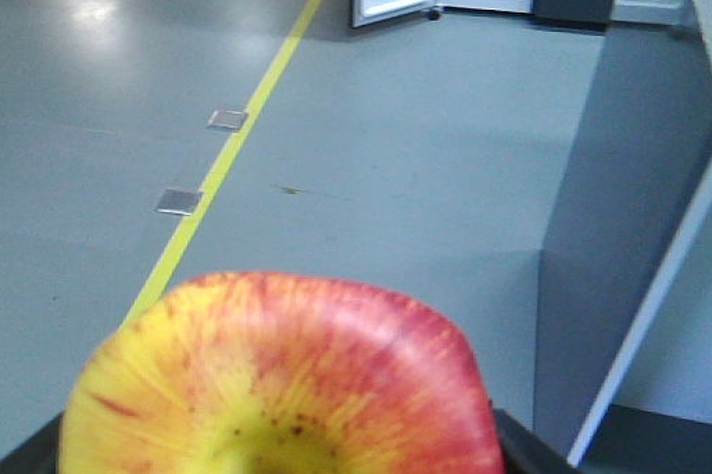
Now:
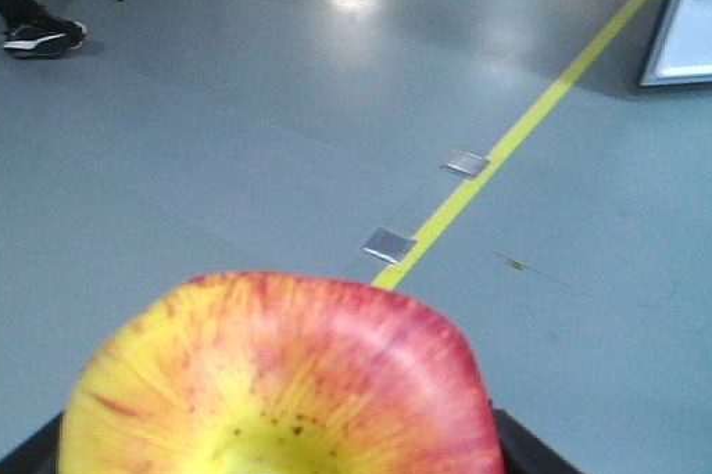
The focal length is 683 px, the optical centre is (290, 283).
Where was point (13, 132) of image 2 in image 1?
out of view
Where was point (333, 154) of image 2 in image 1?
[107, 137]
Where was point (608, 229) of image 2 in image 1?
[355, 145]
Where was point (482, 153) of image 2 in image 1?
[240, 108]
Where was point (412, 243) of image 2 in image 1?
[200, 194]
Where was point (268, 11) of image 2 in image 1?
[5, 22]
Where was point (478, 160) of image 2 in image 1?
[238, 115]
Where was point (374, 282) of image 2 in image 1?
[174, 234]
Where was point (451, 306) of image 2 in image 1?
[246, 237]
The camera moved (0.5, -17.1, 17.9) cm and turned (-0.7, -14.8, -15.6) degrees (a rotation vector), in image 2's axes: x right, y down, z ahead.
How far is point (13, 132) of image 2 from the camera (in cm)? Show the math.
Match in image 1: out of view, so can't triangulate
Depth: about 228.5 cm
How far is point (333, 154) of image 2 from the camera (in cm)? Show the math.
Match in image 1: (107, 137)
Lens distortion: small
Without the rotation = (107, 137) rotated by (0.7, 14.8, 15.6) degrees = (331, 113)
Parallax in y = 113 - 154 = -41 px
Pixels from centre = 113 - 283 = -170 px
Depth = (focal length * move down - pixels from centre * move ahead) / parallax = (683 * (-17.1) - (-170) * 17.9) / (-41) = (-11679.3 - (-3043)) / (-41) = -8636.3 / (-41) = 210.6 cm
